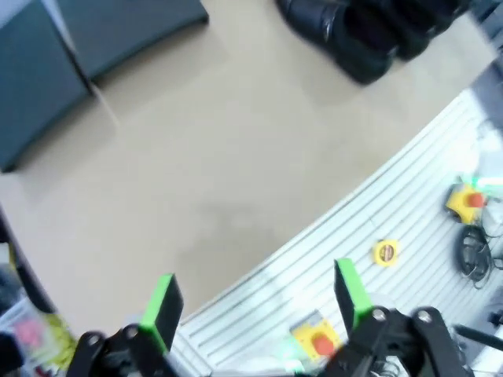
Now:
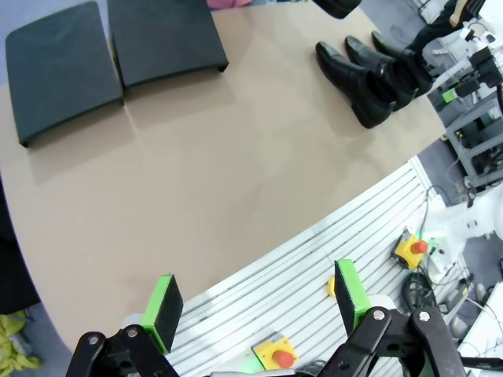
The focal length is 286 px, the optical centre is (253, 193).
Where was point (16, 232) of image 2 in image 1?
[25, 259]
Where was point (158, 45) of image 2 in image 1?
[117, 17]
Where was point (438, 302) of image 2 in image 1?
[494, 257]
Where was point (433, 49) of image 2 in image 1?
out of view
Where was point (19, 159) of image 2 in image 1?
[10, 185]
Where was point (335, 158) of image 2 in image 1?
[367, 106]
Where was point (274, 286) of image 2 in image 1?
[311, 260]
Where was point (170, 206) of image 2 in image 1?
[171, 203]
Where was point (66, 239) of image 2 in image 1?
[72, 259]
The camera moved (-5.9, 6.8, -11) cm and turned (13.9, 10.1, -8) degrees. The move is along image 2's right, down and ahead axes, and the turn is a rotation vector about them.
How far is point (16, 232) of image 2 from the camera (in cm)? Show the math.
Same point in image 1: (25, 259)
Lens distortion: too large to triangulate
Depth by eye ≈ 38.8 cm
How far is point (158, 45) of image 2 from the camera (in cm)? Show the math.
Same point in image 1: (117, 17)
Lens distortion: too large to triangulate
Depth by eye ≈ 48.4 cm
